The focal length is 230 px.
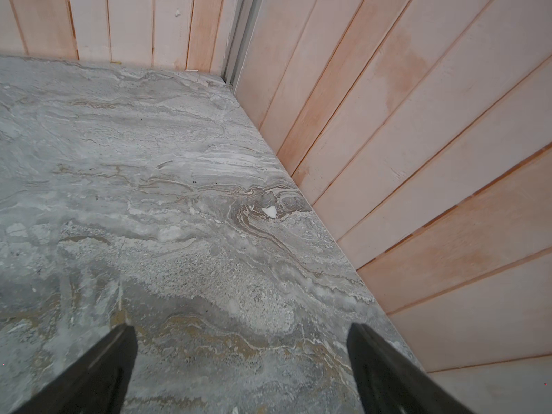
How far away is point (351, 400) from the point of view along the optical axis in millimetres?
221

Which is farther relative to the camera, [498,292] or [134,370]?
[498,292]

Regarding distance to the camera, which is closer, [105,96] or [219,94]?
[105,96]

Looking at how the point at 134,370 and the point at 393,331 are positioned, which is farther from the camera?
the point at 393,331

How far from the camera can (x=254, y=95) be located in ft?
1.503

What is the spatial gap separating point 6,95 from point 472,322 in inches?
22.99

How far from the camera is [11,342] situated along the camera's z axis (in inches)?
5.29

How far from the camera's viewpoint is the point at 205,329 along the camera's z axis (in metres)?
0.196

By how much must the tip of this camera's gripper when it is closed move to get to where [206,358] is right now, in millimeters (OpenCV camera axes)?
(-45, 66, 90)

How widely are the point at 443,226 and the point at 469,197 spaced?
0.037 m

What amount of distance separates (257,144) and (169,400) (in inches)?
12.83

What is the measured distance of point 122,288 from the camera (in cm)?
18.3

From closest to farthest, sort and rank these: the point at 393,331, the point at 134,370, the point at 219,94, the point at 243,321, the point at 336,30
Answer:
1. the point at 134,370
2. the point at 243,321
3. the point at 393,331
4. the point at 336,30
5. the point at 219,94

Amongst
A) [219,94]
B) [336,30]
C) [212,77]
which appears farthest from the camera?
[212,77]

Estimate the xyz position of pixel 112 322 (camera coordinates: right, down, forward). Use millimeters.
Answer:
(-129, 85, 167)

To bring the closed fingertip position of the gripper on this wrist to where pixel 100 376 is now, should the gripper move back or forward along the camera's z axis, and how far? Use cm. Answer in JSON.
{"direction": "back", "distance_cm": 2.9}

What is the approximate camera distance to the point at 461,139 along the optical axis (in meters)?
0.257

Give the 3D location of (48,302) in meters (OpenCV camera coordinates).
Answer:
(-0.174, 0.068, 0.154)

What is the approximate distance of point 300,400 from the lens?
201mm

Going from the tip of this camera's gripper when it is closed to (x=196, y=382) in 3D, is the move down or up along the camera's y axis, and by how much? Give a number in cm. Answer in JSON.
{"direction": "down", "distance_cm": 7.7}

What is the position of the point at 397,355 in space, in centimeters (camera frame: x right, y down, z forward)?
(3.6, 4.2, 7.8)

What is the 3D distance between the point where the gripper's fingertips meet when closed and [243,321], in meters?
0.132

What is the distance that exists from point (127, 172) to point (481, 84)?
36.2cm

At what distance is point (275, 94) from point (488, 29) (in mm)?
272

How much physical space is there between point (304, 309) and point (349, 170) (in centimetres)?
19.6

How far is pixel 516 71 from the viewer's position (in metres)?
0.220

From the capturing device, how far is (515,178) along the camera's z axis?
23.8 cm
